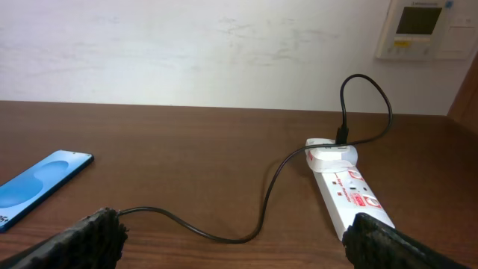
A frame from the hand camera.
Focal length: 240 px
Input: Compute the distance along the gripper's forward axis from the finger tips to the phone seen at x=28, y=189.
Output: 7.8in
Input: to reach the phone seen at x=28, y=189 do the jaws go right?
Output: Nope
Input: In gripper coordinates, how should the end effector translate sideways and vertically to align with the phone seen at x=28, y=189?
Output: Left by 11.4in, then down by 5.4in
